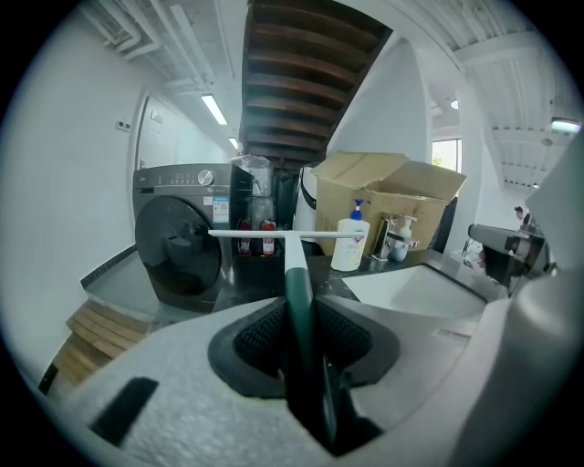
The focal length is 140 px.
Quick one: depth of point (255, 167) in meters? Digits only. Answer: 1.265
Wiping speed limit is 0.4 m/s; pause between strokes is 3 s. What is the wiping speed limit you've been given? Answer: 0.4 m/s
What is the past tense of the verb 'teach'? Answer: Taught
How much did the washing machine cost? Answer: I can't tell from the photo.
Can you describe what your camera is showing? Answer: A fisheye view shows a T-shaped tool held in front of a counter with a sink, pump bottles and a cardboard box, with a dark front-loading washing machine on the left and a wooden staircase overhead.
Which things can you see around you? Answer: Washing machine, cardboard box, pump bottles, sink, squeegee-like tool, stairs, ceiling lights.
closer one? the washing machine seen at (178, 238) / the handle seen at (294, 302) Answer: handle
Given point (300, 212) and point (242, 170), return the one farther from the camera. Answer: point (300, 212)
